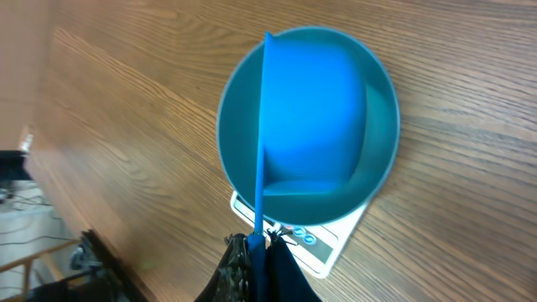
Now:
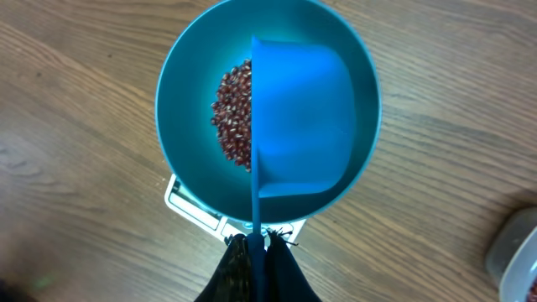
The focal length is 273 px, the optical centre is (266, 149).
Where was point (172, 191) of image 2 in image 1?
[237, 198]
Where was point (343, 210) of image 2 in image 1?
[392, 227]
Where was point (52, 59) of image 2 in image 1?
[160, 93]
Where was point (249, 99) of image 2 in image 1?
hidden
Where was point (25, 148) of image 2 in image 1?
[140, 160]
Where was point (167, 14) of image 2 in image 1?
[239, 52]
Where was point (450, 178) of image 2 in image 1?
[520, 200]
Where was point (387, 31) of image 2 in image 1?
[435, 47]
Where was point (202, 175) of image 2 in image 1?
[253, 182]
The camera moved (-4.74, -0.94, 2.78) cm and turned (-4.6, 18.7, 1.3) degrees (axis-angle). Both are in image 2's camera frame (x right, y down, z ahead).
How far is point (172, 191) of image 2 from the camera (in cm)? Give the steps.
Same point in image 1: (237, 198)
Lens distortion: small
Corrected for the turn = (237, 198) rotated by (4.6, -18.7, -1.3) degrees = (142, 181)
Shift in x = 142 - 172 = -30 px
Pixels from centre = 142 - 266 = -124 px
Depth = (focal length * move right - pixels from centre * move ahead) / shift = (273 * (-4.74) - (-124) * 2.78) / (-30) = (-1294.02 - (-344.72)) / (-30) = -949.3 / (-30) = 31.6 cm
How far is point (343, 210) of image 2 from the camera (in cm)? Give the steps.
Same point in image 1: (392, 227)
Lens distortion: small
Corrected for the turn = (392, 227) rotated by (4.6, -18.7, -1.3) degrees = (295, 196)
Shift in x = 295 - 343 = -48 px
Pixels from centre = 295 - 266 = 29 px
Depth = (focal length * move right - pixels from centre * move ahead) / shift = (273 * (-4.74) - 29 * 2.78) / (-48) = (-1294.02 - 80.62) / (-48) = -1374.64 / (-48) = 28.6 cm
